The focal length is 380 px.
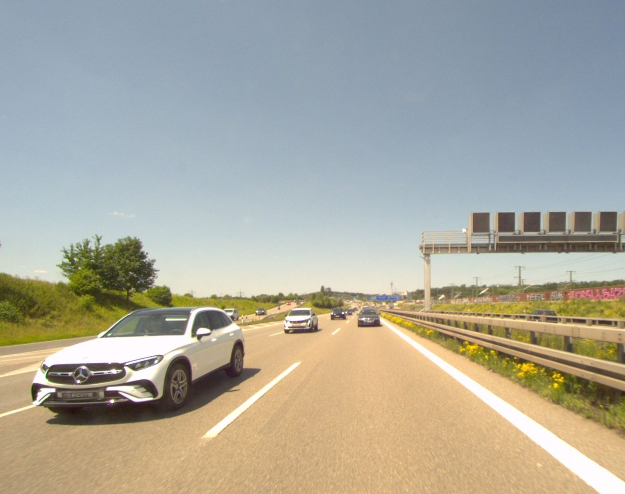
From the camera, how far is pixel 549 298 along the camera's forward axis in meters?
70.5

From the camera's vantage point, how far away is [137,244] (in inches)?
1976

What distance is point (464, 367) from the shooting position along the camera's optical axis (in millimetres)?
8819

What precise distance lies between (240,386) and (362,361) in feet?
13.1

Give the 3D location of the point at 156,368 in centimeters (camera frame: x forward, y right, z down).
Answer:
(571, -227, 183)

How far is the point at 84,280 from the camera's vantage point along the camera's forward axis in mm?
42520

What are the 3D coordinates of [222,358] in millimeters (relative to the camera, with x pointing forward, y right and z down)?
(7837, -1829, 2346)

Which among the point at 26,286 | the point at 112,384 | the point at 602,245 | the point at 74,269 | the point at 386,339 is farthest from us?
the point at 74,269

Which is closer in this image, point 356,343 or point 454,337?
point 454,337

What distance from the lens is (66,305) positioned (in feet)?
122

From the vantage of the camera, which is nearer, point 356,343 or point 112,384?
point 112,384

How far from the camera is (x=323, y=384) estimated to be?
793 centimetres

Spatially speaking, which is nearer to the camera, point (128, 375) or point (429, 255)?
point (128, 375)

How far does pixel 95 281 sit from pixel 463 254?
38011 millimetres

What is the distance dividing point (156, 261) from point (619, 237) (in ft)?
165

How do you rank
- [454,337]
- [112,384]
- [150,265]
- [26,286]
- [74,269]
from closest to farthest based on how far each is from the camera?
[112,384] → [454,337] → [26,286] → [74,269] → [150,265]

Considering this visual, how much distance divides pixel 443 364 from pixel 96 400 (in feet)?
25.7

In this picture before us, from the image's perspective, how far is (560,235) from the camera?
26.3 meters

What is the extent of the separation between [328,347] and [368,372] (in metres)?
6.47

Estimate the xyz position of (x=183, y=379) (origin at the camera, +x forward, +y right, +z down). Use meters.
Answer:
(6.23, -2.08, 2.19)

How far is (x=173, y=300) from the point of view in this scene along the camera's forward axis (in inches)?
2363

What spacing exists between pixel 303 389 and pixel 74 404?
3.77 metres

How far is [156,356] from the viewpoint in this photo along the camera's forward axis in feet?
19.4
